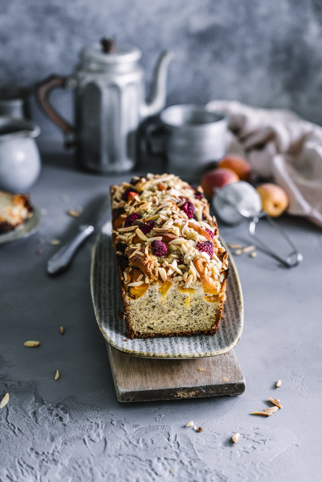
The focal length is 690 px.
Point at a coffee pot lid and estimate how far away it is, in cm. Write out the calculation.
Location: (110, 53)
Endpoints: (80, 53), (141, 53)
Size in the image = 141 - 80 = 61 px
Physical size ≈ 9.0 cm
Depth = focal length × physical size / size in the image = 690 × 9.0 / 61 = 101.8 cm
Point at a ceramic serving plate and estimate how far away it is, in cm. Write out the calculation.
Location: (159, 345)
Endpoints: (91, 287), (237, 341)
Size in the image = √((237 - 91)² + (341 - 287)²) = 156 px
Physical size ≈ 17.1 cm
Depth = focal length × physical size / size in the image = 690 × 17.1 / 156 = 75.6 cm
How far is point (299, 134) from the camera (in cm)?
107.9
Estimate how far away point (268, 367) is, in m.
0.77
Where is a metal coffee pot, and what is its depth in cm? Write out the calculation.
Location: (107, 104)
Endpoints: (87, 167), (126, 44)
Size in the image = √((126 - 87)² + (167 - 44)²) = 129 px
Physical size ≈ 19.7 cm
Depth = focal length × physical size / size in the image = 690 × 19.7 / 129 = 105.4 cm
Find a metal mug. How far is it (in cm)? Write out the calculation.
Location: (188, 139)
Endpoints: (147, 143), (226, 134)
Size in the image = √((226 - 147)² + (143 - 134)²) = 80 px
Physical size ≈ 12.3 cm
Depth = focal length × physical size / size in the image = 690 × 12.3 / 80 = 106.1 cm
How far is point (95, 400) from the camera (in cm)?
72.9
